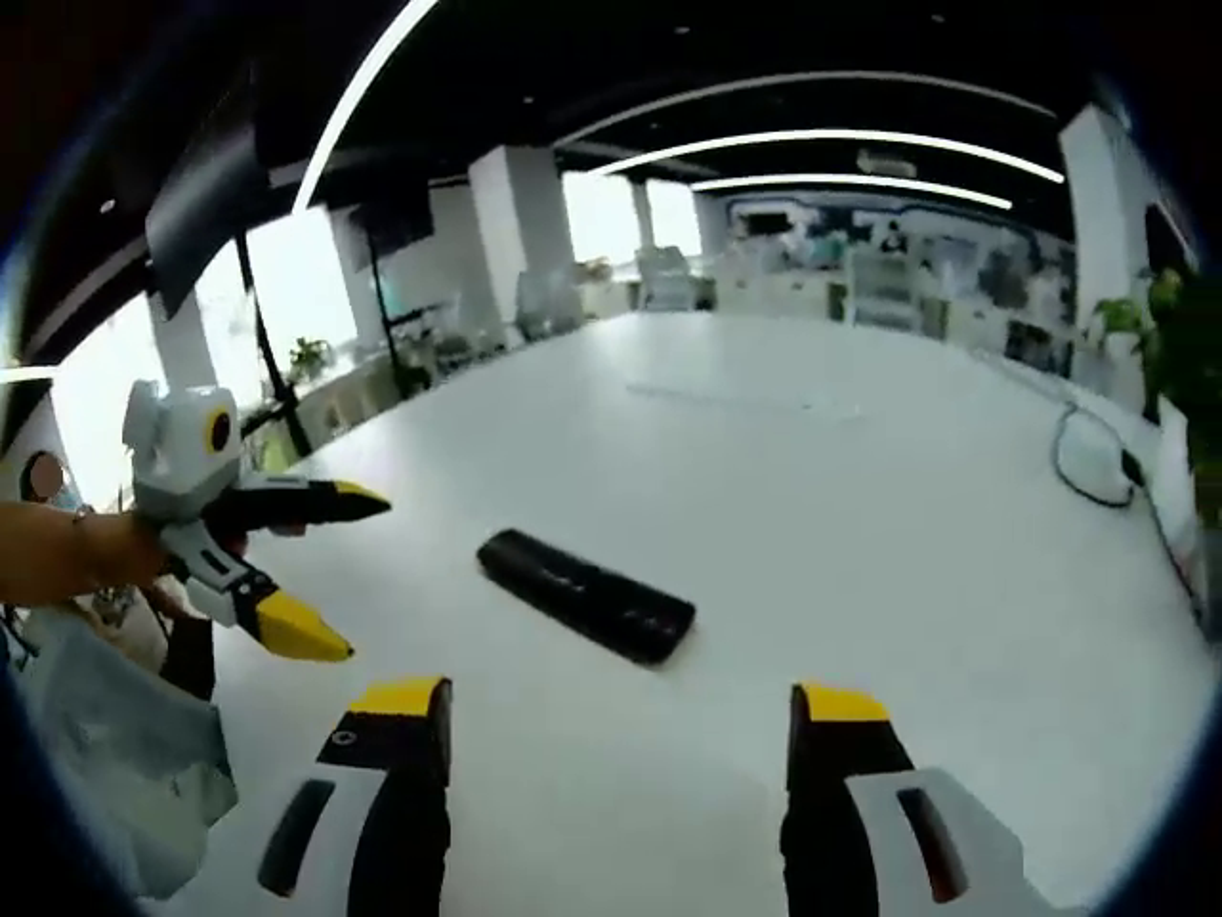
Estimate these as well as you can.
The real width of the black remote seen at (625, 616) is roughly 4 cm.
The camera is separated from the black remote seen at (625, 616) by 20 cm.
